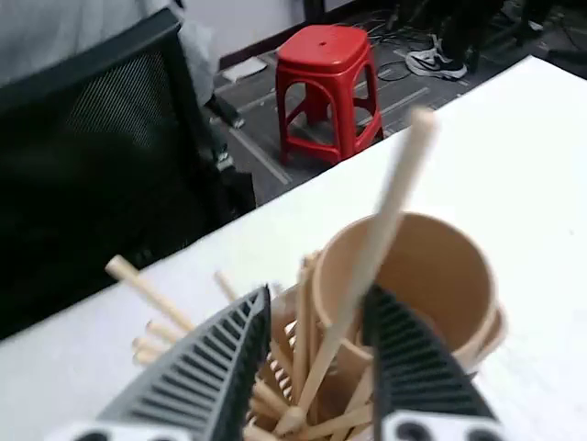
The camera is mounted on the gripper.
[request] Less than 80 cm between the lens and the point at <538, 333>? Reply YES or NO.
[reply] YES
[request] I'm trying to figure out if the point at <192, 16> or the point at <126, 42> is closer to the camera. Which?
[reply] point at <126, 42>
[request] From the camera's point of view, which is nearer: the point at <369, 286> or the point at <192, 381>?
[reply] point at <192, 381>
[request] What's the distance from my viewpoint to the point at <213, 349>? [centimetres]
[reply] 10.0
